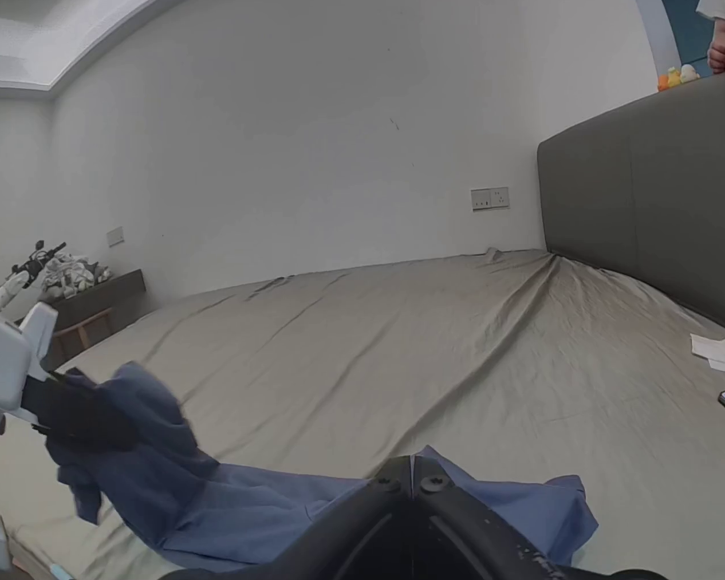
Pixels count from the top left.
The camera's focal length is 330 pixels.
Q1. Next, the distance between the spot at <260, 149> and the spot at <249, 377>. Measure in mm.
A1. approx. 1260 millimetres

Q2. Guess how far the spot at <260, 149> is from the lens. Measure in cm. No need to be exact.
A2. approx. 148 centimetres

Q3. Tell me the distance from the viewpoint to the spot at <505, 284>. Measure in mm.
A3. approx. 874 millimetres

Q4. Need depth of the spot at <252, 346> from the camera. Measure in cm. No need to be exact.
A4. approx. 76 centimetres

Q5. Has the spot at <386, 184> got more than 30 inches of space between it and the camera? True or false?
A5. true

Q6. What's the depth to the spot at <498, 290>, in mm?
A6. approx. 827 millimetres

